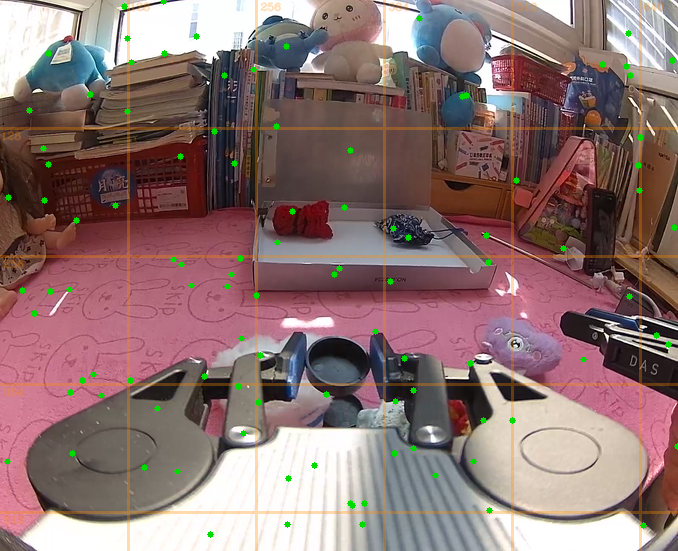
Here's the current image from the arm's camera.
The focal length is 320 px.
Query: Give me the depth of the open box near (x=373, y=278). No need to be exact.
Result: 345 millimetres.
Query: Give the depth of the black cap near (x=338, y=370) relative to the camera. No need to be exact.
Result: 149 millimetres.
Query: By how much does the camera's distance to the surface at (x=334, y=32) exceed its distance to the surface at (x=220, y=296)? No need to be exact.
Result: 202 millimetres.
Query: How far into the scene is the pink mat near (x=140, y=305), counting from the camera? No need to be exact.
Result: 286 millimetres.
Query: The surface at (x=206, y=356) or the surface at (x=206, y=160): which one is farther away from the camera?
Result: The surface at (x=206, y=160).
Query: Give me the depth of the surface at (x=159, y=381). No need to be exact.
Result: 79 millimetres.
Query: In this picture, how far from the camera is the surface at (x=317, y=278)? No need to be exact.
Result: 335 millimetres.
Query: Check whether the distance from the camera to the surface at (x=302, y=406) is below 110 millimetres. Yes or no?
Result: No.
